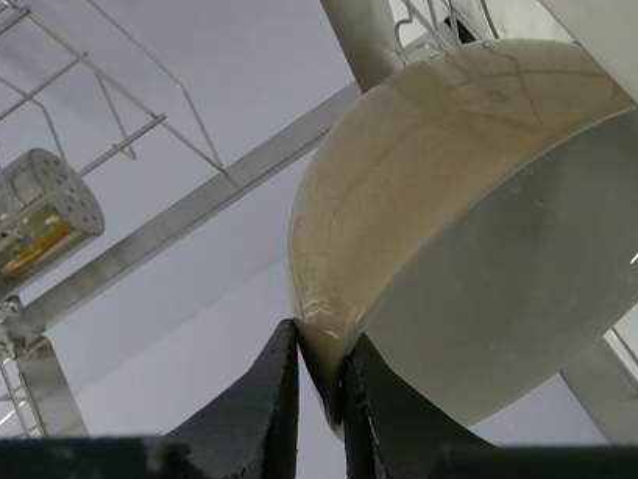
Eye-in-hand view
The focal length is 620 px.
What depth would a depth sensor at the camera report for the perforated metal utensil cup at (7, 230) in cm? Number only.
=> 37.1
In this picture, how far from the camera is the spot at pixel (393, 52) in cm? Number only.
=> 34.2
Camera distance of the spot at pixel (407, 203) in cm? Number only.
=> 11.5
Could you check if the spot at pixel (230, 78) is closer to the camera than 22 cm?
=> no
